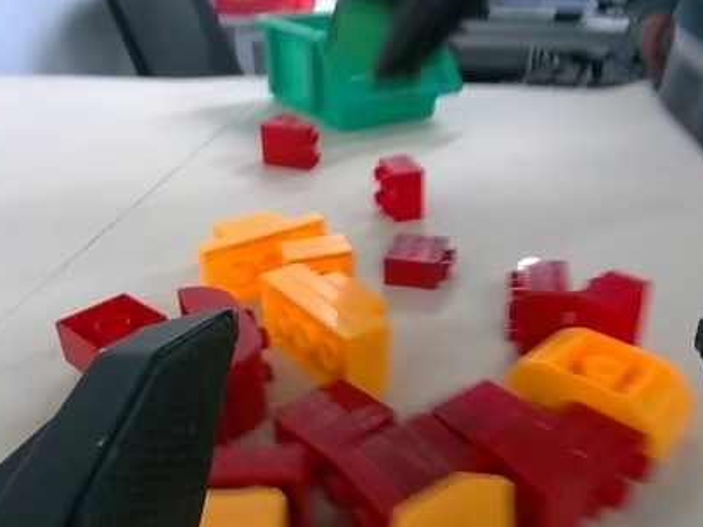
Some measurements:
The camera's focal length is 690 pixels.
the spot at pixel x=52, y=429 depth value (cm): 7
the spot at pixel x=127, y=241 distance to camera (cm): 42
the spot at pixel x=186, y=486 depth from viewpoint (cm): 8
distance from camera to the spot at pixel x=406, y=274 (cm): 35
